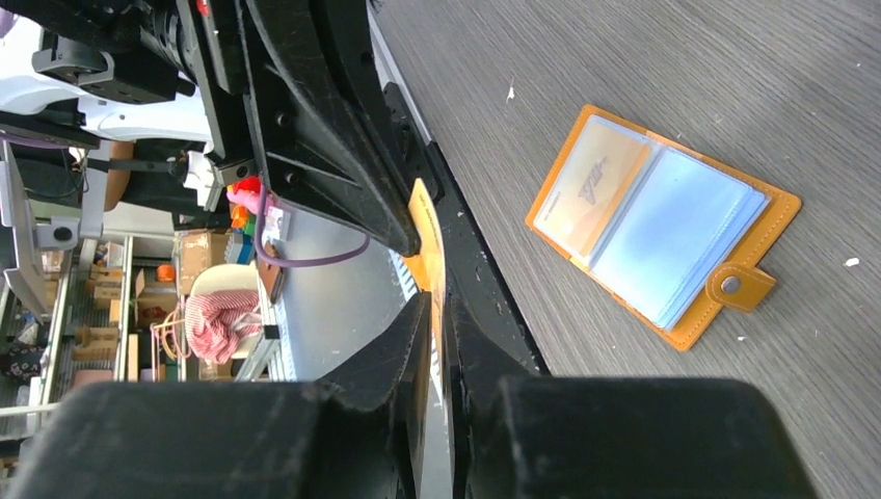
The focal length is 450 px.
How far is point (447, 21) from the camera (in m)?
0.496
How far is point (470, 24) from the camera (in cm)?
46.3
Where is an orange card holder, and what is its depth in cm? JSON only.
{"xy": [601, 171], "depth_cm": 31.6}
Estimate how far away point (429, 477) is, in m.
0.442
